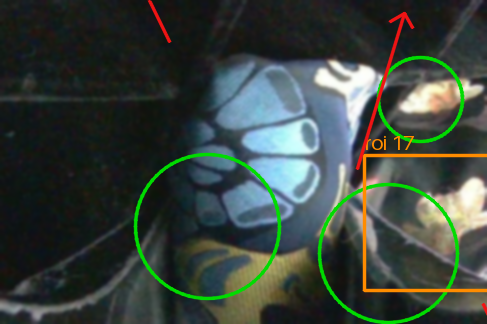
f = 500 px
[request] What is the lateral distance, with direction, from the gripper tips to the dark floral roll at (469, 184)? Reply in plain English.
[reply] Centering the tool tip on the dark floral roll at (469, 184) calls for a sideways translation of 0.07 meters to the right.
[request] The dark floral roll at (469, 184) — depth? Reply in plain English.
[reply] The dark floral roll at (469, 184) sits 0.16 meters from the camera.
